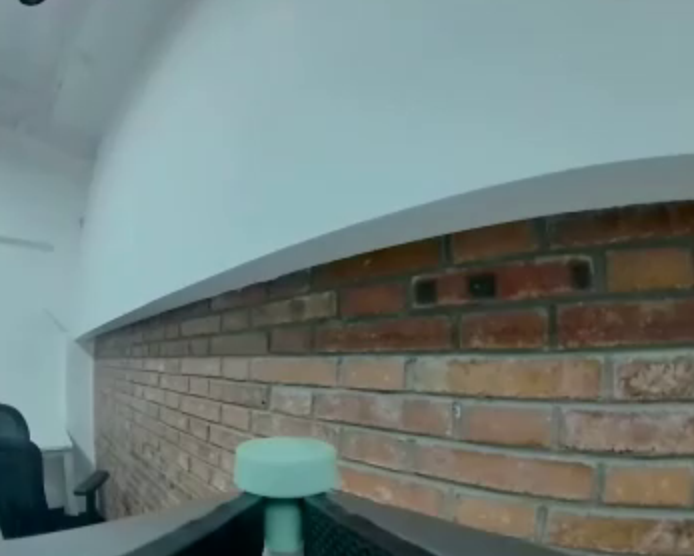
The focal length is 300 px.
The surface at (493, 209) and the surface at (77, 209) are 111.2 inches apart.
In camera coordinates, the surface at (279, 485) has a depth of 3.3 inches.
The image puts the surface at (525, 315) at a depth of 13.9 inches.
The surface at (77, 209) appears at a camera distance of 74.4 inches.
